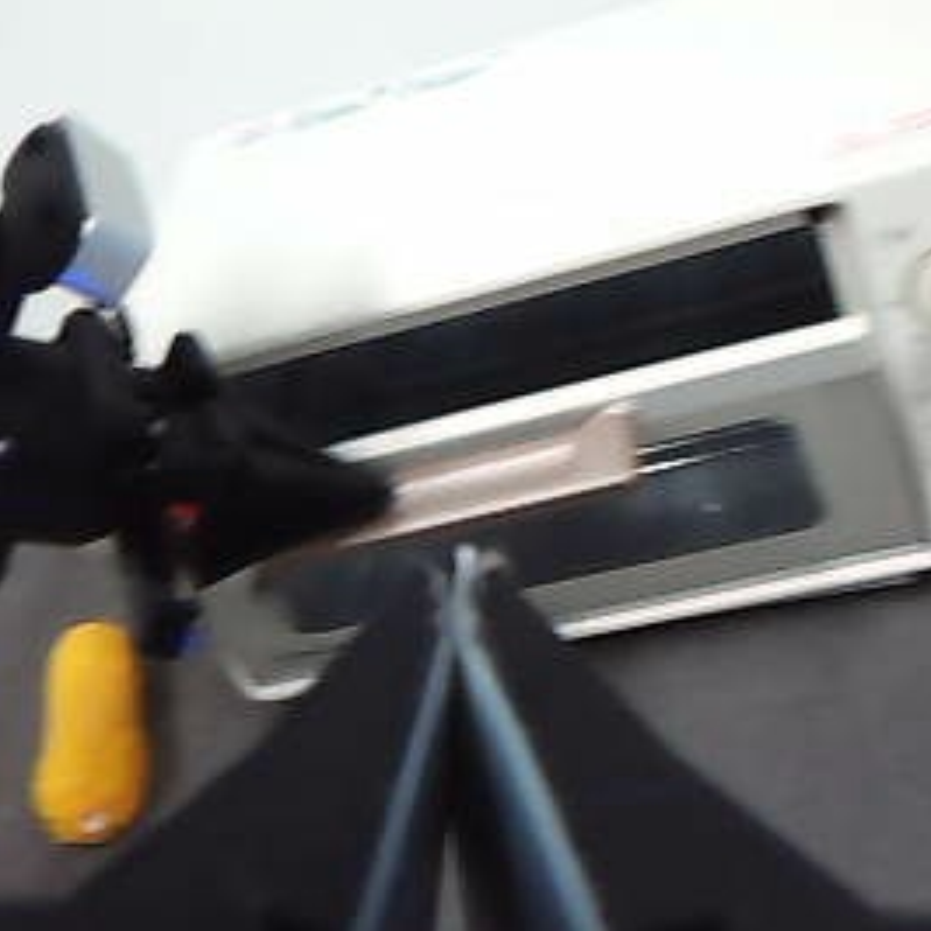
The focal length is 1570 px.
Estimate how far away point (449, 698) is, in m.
0.112
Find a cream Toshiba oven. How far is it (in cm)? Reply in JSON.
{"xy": [687, 285], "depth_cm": 54.6}
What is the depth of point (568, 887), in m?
0.083
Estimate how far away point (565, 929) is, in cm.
8.3
